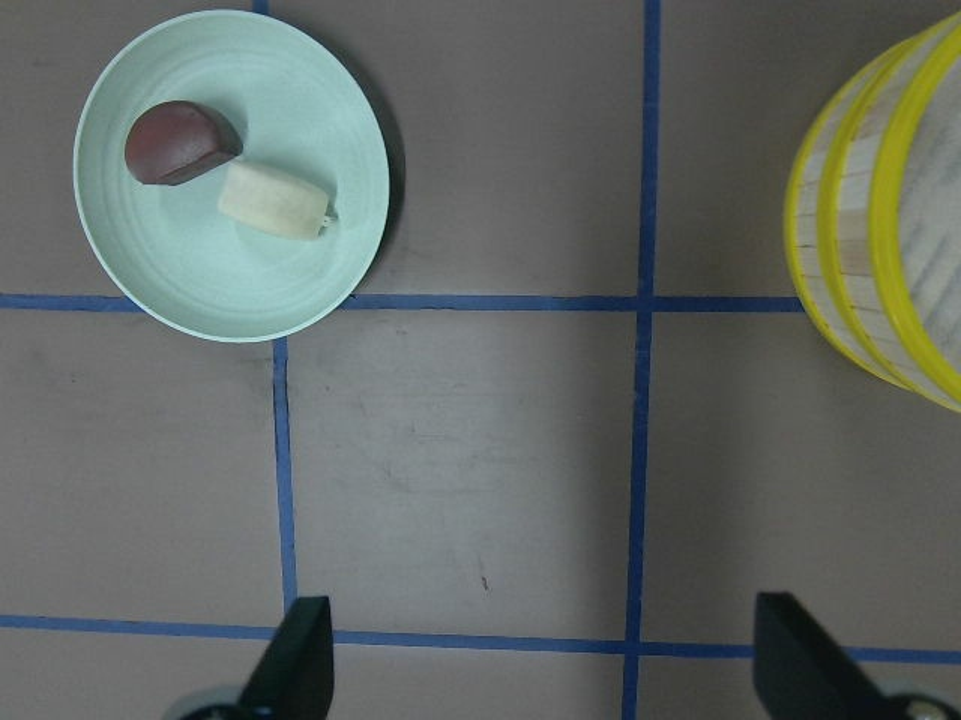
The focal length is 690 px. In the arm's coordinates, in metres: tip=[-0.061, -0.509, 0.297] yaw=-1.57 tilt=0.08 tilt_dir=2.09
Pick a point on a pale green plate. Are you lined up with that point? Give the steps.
Pale green plate: pixel (221, 281)
Where the gripper would land: (536, 381)
Gap right in the image ≈ -0.208 m
Gap up in the image ≈ 0.068 m
Image right, in the arm's axes = (cos(yaw), sin(yaw)) = (cos(-1.57), sin(-1.57)) = (0.001, -1.000)
Image up, in the arm's axes = (-sin(yaw), cos(yaw)) = (1.000, 0.001)
Move = gap right × image right + gap up × image up = -0.208 × (0.001, -1.000) + 0.068 × (1.000, 0.001) = (0.068, 0.208) m
New position = tip + move = (-0.061, -0.509) + (0.068, 0.208) = (0.007, -0.301) m
Distance to move = √(0.068² + 0.208²) = 0.219 m
Lined up (within 0.02 m)? 0.219 ≥ 0.02, so no
